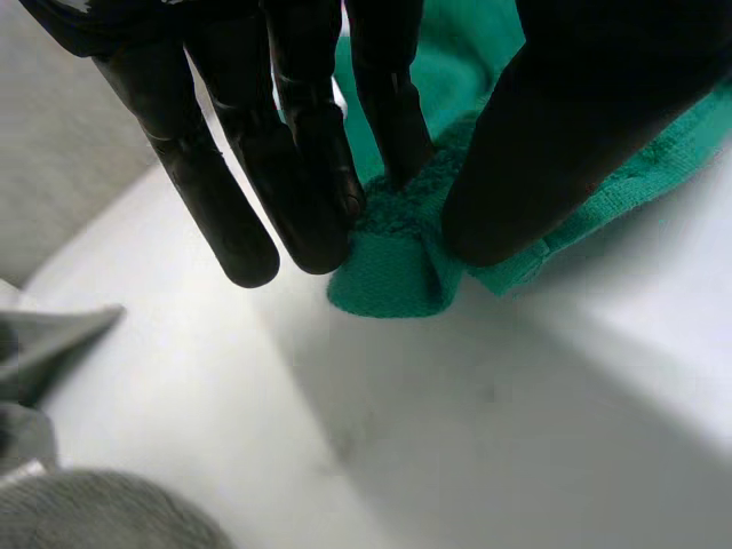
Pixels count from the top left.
What's the camera's distance to the point at (249, 317)?
Answer:
approx. 22.9cm
The point at (539, 302) vs the point at (142, 376), which is nearer the lens?
Answer:
the point at (539, 302)
Tell me the depth offset from the point at (526, 448) to the point at (82, 280).
Answer:
approx. 30.9cm
camera to the point at (57, 390) distance pls
Answer:
approx. 29.6cm
what depth is the point at (70, 105) at
Answer:
approx. 53.8cm
In three-dimensional space, how far apart are the point at (142, 376) and the point at (526, 448)?
Answer:
approx. 21.1cm
